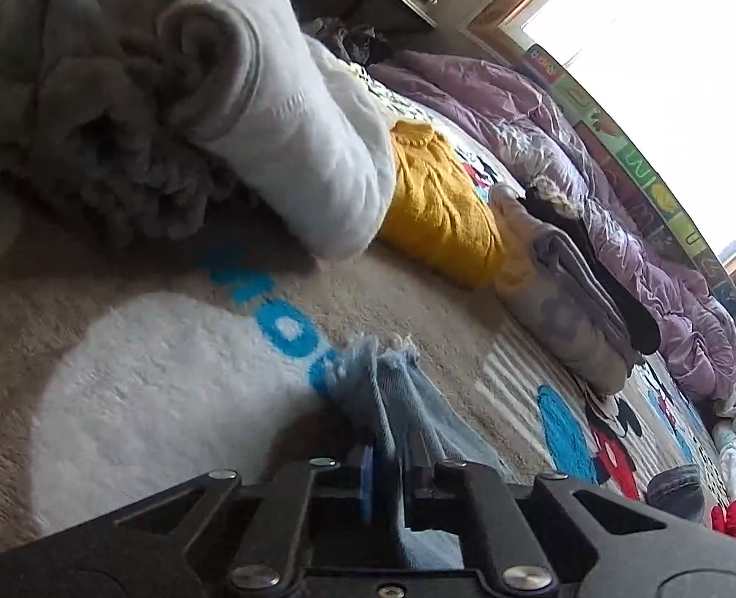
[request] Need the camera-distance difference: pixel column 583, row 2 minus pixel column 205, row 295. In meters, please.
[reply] 1.29 m
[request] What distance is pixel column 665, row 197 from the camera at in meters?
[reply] 1.52 m
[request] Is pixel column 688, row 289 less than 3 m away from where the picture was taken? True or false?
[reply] true
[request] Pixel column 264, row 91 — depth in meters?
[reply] 0.12 m
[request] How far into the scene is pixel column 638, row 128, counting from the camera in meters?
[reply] 1.56 m
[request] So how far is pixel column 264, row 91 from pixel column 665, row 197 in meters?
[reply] 1.88 m
